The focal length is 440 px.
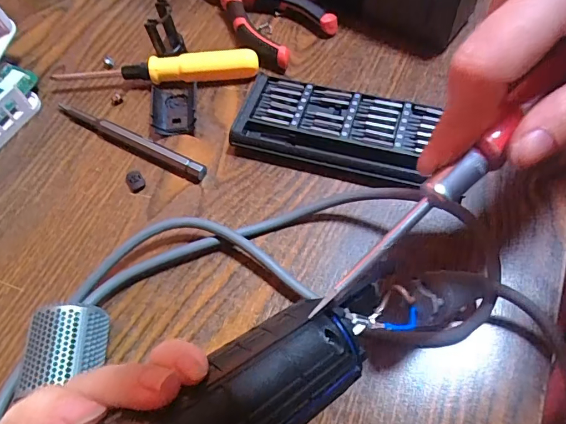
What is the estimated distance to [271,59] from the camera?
0.339 m

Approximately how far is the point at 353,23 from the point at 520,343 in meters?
0.283

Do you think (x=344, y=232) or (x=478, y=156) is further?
(x=344, y=232)

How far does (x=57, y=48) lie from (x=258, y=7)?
17.4 cm

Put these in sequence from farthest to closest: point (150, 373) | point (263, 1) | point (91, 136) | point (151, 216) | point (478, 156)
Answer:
point (263, 1) > point (91, 136) > point (151, 216) > point (478, 156) > point (150, 373)

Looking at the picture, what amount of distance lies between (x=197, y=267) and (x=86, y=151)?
128 millimetres

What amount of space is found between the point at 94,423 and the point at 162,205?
0.186m

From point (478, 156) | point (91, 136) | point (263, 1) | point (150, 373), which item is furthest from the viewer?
point (263, 1)

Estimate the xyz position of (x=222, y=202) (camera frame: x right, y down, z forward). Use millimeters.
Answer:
(-40, -6, 288)

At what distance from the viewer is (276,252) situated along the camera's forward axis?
267 mm

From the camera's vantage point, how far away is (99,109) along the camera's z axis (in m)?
0.332

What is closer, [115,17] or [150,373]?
[150,373]

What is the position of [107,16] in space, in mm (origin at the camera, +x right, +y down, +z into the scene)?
(-155, -173, 386)

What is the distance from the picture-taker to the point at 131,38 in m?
0.368

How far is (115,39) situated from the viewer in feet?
1.215

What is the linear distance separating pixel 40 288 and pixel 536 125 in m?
0.268

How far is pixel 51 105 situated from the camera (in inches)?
13.31

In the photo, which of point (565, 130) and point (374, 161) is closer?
point (565, 130)

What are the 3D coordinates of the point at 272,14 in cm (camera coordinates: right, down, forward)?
(-0.9, -16.9, 37.4)

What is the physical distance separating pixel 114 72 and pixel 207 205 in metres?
0.137

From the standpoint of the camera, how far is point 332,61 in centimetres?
34.6

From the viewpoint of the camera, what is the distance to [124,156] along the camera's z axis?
0.311 meters

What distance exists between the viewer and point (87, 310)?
8.74 inches
